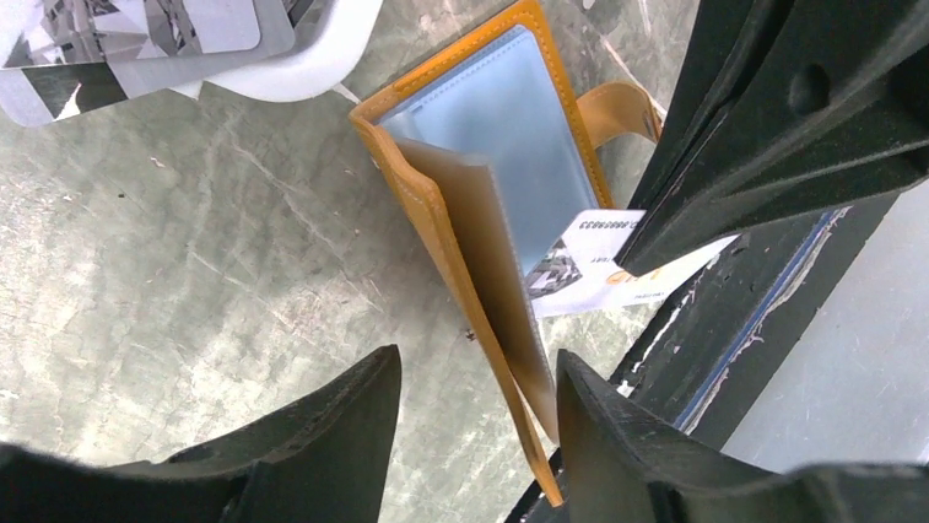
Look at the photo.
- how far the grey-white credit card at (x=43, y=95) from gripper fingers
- 109 millimetres
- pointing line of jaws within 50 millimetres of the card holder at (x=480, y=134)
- yes
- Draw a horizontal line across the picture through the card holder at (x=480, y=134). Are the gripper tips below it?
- yes
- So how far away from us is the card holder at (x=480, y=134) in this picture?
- 178 millimetres
